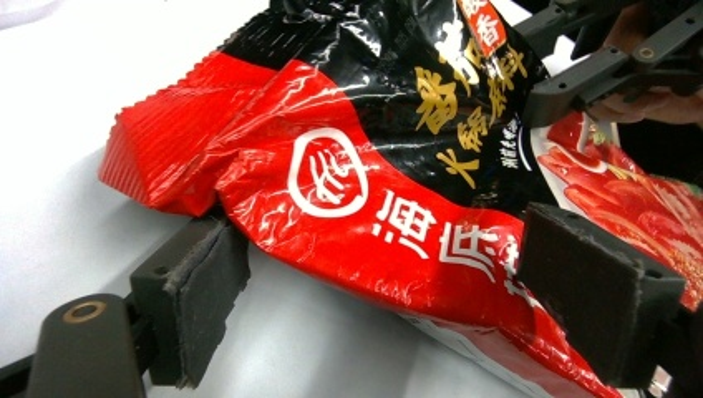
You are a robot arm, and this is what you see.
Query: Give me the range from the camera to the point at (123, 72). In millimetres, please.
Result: It's about 133 mm away.
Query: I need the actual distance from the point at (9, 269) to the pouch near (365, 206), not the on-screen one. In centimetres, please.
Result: I get 9.0 cm.
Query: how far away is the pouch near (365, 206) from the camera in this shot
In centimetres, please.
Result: That's 10.3 cm.
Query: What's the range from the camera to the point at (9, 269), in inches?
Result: 3.4 in, roughly.
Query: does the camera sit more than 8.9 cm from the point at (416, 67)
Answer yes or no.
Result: yes
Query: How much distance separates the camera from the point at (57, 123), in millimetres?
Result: I'd say 112 mm.
